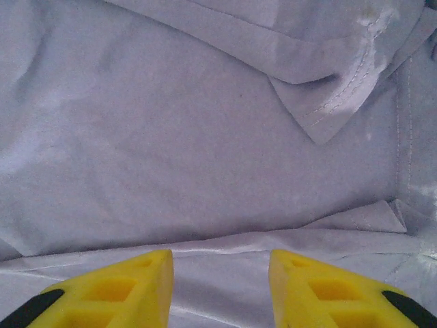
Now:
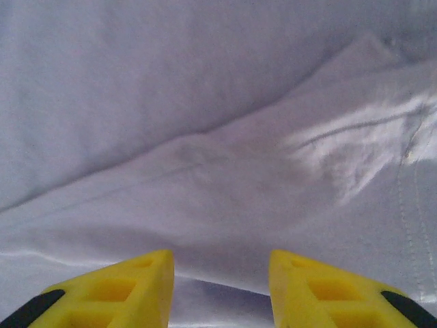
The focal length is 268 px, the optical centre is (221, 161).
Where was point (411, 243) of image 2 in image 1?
[410, 206]
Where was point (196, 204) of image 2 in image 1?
[242, 183]
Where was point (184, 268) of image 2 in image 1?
[228, 243]
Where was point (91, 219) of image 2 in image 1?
[149, 202]
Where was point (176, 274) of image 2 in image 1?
[220, 250]
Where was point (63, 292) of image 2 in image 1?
on the gripper
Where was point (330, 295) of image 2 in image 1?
on the gripper
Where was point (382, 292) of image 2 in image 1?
on the gripper
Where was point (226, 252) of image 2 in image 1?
[265, 225]
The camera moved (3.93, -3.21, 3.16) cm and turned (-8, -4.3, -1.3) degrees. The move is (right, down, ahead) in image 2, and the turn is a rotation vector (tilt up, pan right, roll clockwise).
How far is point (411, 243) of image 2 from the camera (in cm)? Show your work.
In image 1: (410, 206)
Lens distortion: small
With the camera's turn undone = (410, 206) rotated by (8, 4.3, 1.3) degrees = (438, 174)
Shift in y = 174 - 243 = -69 px
Pixels from centre = 174 - 161 = 13 px
Depth = (focal length × move down - pixels from centre × move ahead) / shift = (268 × (-3.21) - 13 × 3.16) / (-69) = (-860.28 - 41.08) / (-69) = -901.36 / (-69) = 13.1 cm
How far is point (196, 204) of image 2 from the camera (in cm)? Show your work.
In image 1: (242, 183)
Lens distortion: small
With the camera's turn undone = (242, 183) rotated by (8, 4.3, 1.3) degrees = (262, 146)
Shift in x = 262 - 196 = 66 px
Pixels from centre = 262 - 221 = 41 px
Depth = (focal length × move right - pixels from centre × move ahead) / shift = (268 × 3.93 - 41 × 3.16) / 66 = (1053.24 - 129.56) / 66 = 923.68 / 66 = 14.0 cm
